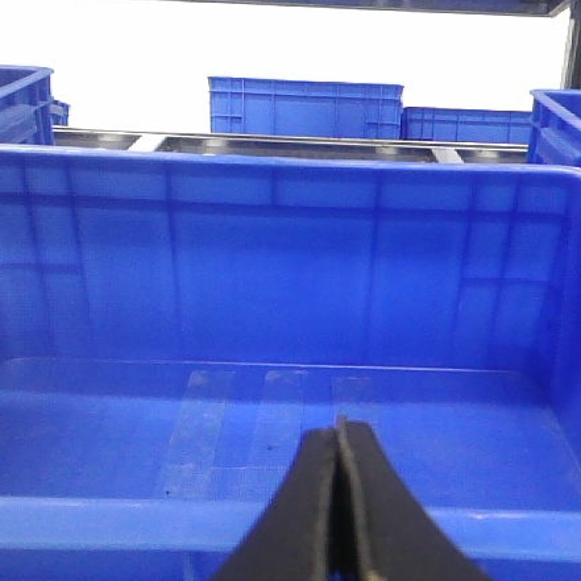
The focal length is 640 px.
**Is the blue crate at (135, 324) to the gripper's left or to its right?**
left

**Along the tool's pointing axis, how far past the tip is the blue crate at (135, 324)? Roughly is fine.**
0.31 metres

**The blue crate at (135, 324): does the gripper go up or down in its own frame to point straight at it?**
down

